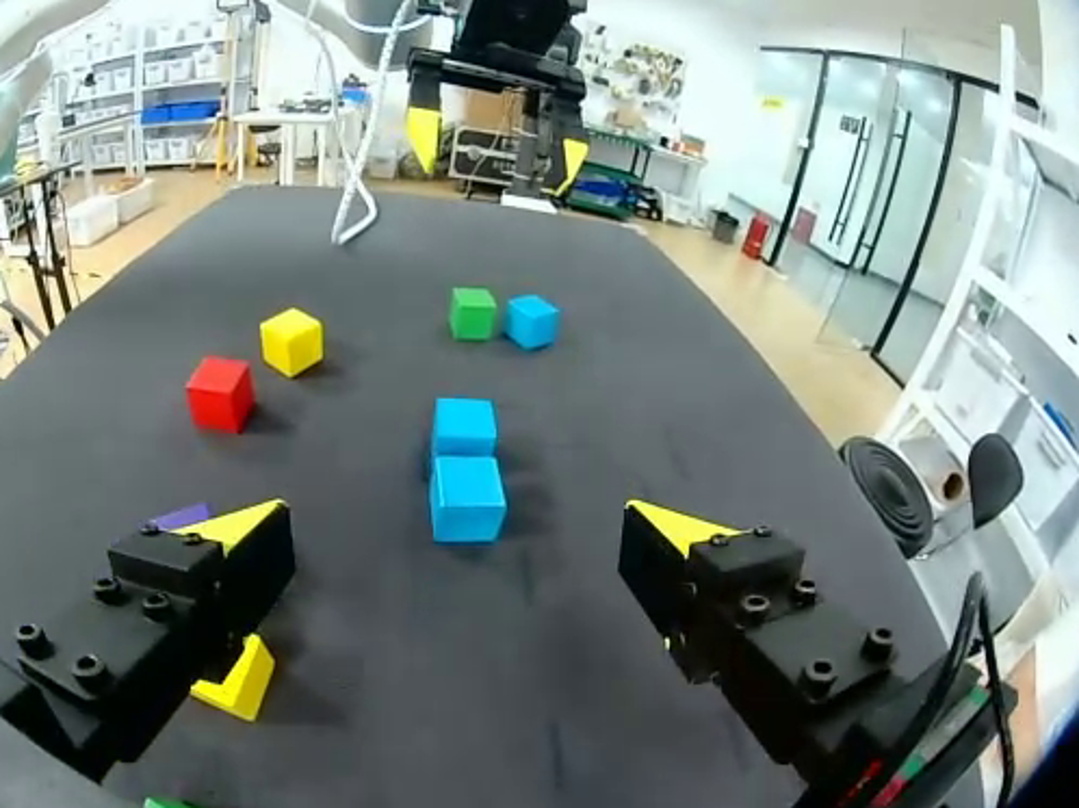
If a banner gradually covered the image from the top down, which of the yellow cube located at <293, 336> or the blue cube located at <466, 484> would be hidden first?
The yellow cube
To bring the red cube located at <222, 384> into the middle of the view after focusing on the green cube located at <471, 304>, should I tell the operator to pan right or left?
Left
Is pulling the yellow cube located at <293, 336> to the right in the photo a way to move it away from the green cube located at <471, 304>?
No
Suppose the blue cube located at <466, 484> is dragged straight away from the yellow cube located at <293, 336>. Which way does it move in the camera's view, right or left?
Right
